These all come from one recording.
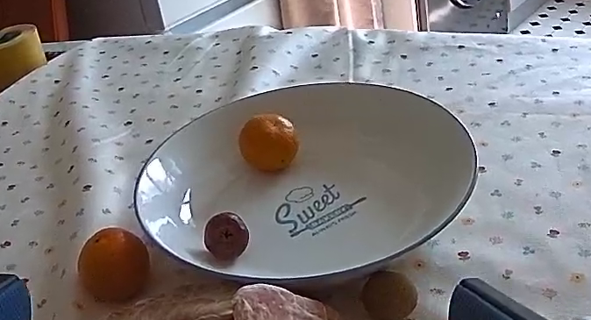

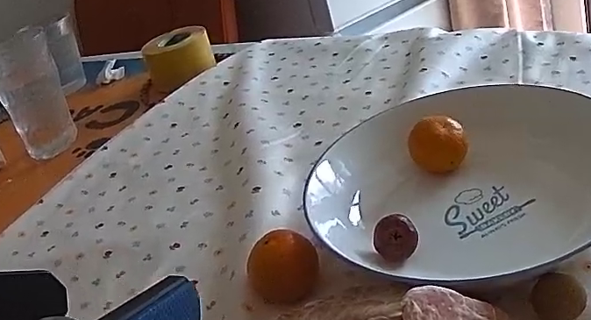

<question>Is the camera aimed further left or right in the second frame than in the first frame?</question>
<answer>left</answer>
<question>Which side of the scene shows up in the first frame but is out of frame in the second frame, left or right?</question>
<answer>right</answer>
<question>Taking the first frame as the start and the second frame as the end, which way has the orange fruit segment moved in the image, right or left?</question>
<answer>right</answer>
